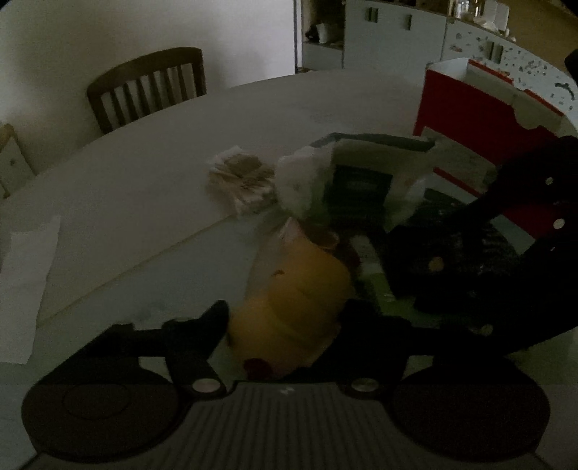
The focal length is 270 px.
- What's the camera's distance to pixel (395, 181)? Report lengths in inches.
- 6.4 inches
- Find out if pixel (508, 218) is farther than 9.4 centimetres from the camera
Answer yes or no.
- yes
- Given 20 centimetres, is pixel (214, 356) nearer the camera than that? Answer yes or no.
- yes
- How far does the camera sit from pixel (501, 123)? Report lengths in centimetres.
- 17.0 centimetres
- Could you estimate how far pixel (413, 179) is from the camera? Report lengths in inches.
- 6.4 inches
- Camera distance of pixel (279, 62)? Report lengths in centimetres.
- 108.9 centimetres
